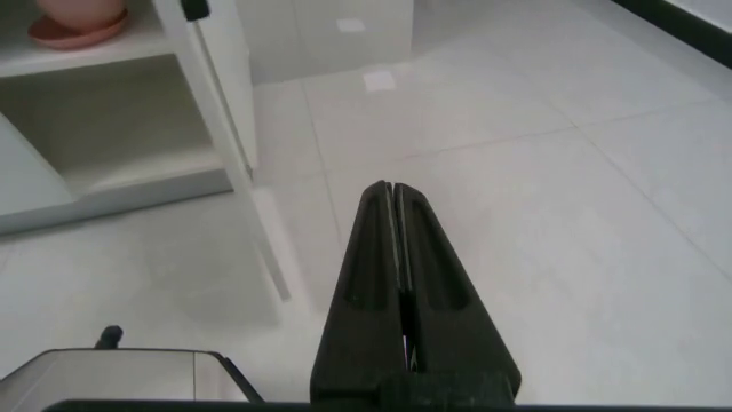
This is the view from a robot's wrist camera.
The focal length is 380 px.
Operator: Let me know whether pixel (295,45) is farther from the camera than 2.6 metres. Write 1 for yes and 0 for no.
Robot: 0
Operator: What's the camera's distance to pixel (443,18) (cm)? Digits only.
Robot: 150.7
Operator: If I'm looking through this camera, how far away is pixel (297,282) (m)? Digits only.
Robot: 0.821
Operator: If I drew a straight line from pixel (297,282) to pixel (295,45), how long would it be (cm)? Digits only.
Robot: 81.3
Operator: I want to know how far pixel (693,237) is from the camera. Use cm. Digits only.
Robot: 86.5
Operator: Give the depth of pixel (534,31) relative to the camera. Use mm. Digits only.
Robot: 1432
